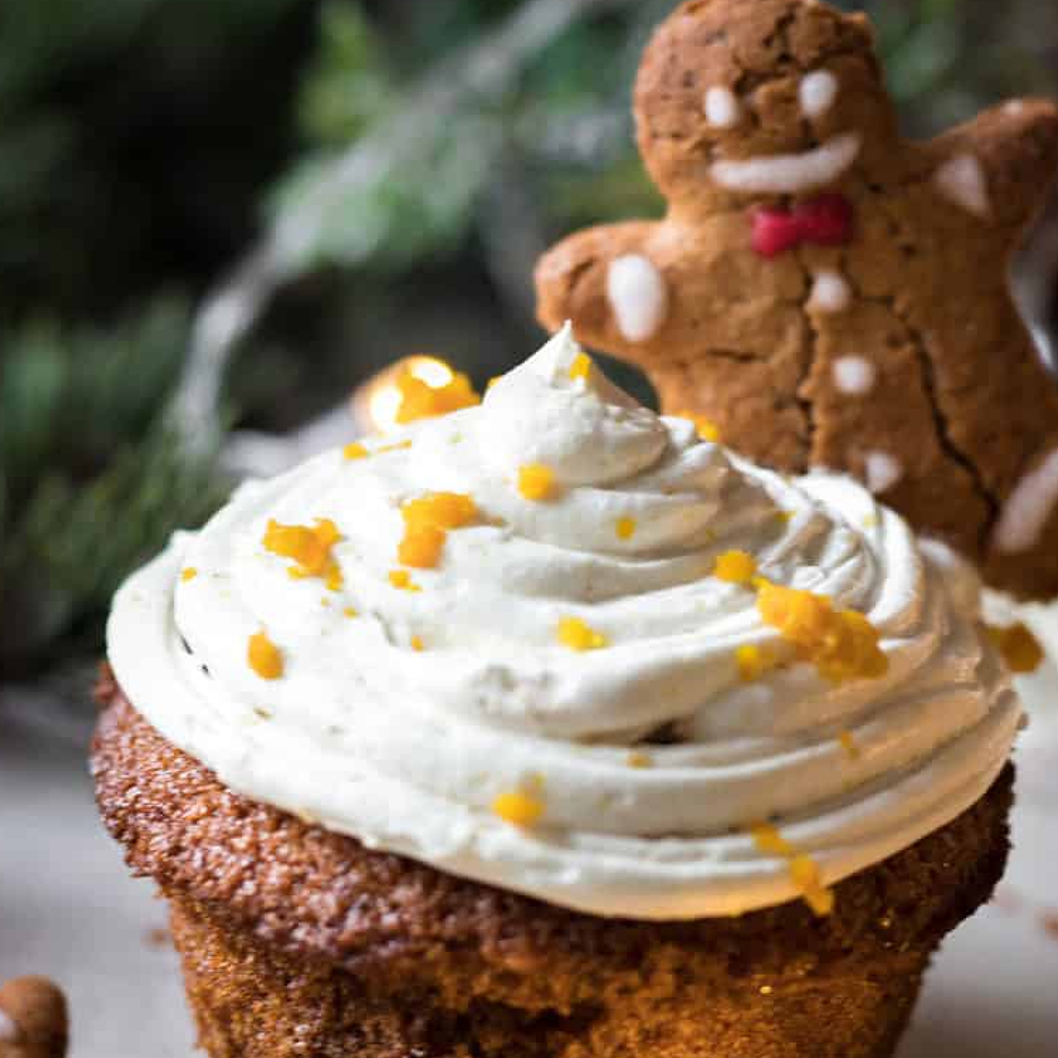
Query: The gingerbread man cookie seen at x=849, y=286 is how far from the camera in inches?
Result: roughly 12.4 inches
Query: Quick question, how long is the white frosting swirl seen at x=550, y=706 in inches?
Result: roughly 2.7 inches
